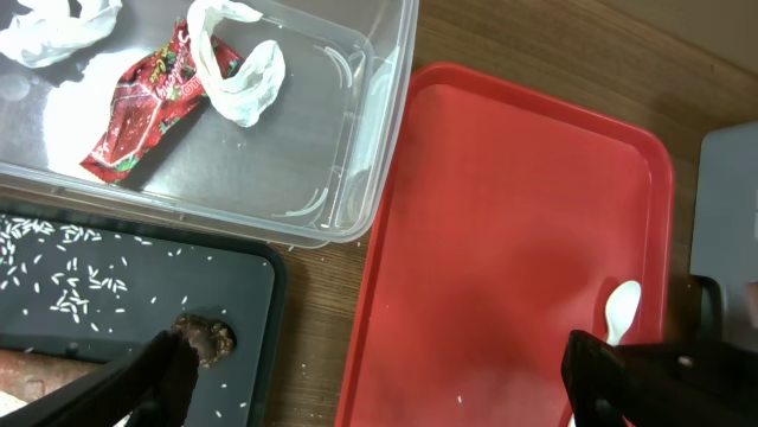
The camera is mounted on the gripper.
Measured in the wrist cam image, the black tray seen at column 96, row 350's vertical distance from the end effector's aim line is 12.5 cm down.
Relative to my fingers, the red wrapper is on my left.
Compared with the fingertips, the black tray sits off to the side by 19.3 cm to the left.
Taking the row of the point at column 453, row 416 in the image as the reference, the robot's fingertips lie above it.
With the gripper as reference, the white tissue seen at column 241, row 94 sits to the left.
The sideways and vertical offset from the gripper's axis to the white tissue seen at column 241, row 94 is 10.0 cm to the left and 2.8 cm up.
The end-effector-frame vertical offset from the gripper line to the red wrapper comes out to 3.0 cm up.
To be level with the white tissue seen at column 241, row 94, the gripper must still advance 21.6 cm.
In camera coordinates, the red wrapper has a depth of 27.2 cm.
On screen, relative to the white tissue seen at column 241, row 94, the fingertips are lower.
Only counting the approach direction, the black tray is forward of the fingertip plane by 12.1 cm.
